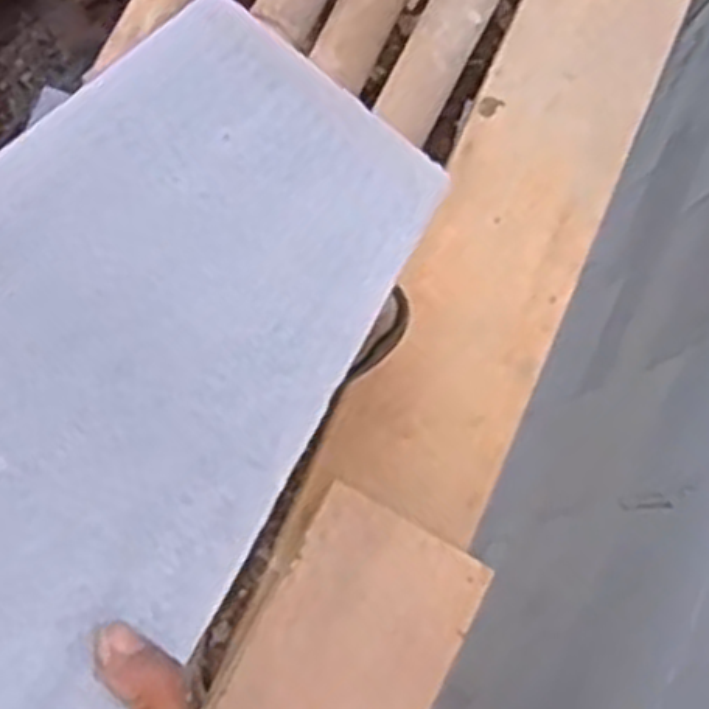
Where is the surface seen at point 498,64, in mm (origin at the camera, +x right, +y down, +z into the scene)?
(160, -323, 1282)

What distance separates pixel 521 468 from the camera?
90.03 inches

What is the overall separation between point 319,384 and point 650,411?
4.166ft

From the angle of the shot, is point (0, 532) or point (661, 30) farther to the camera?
point (661, 30)

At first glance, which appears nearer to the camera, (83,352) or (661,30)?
(83,352)

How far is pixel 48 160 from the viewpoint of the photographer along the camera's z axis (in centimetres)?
54.6

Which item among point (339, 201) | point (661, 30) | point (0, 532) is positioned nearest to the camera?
point (0, 532)

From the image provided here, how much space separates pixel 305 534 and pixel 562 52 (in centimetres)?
58.9

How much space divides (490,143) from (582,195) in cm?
11.2

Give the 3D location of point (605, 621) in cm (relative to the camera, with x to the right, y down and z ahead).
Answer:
(30.4, 32.0, 151.3)

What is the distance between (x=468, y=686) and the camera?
6.377ft

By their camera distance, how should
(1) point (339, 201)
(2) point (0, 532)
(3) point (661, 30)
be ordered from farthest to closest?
1. (3) point (661, 30)
2. (1) point (339, 201)
3. (2) point (0, 532)

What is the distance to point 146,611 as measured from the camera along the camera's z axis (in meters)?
0.449

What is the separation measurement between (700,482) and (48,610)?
3.702 ft

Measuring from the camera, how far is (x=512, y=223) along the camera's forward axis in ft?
4.089

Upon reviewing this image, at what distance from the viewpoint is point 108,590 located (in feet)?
1.459

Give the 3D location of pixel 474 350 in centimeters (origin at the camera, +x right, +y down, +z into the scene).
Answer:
(12.2, -0.7, 121.7)

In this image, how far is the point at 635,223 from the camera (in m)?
2.351

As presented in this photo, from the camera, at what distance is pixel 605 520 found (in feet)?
5.638

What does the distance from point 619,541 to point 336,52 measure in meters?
0.770

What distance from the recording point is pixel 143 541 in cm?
46.5

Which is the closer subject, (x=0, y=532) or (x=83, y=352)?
(x=0, y=532)

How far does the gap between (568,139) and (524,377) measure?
10.21 inches
